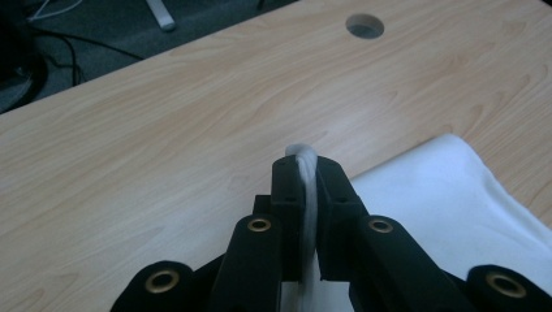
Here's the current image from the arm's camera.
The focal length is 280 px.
**Say the depth of the surface at (56, 31). (Unit: m)**
1.366 meters

**Is the white cloth located at (456, 195) nearer the camera than the surface at (145, 57), or is it the reverse?**
the white cloth located at (456, 195)

**The surface at (348, 129) is how far from the camera? (Unit: m)**
0.289 meters

**How far away does the surface at (50, 256) sit from the point where this was shot? (Unit: m)**
0.228 meters

